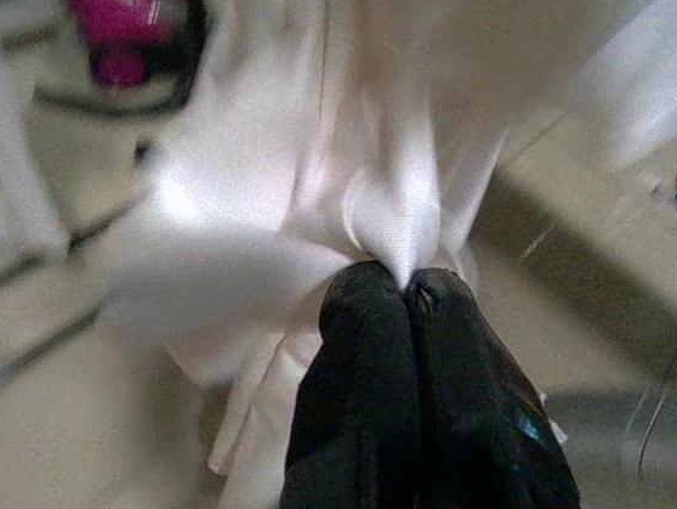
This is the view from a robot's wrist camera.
1. Can you tell me which is farther away, point 396,350 or point 343,199?
Point 343,199.
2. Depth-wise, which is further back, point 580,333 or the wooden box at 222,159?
Not visible.
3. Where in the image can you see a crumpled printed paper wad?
Crumpled printed paper wad not visible.
4. Depth-wise, how much farther is the white shirt at 329,162 than point 468,383? Roughly is fine. Say it as you would aloud.
Six centimetres.
5. How far do you reckon point 325,139 is from point 362,184? Roughly is fine. Say it as you would aloud.
Three centimetres.
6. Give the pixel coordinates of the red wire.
Red wire not found.
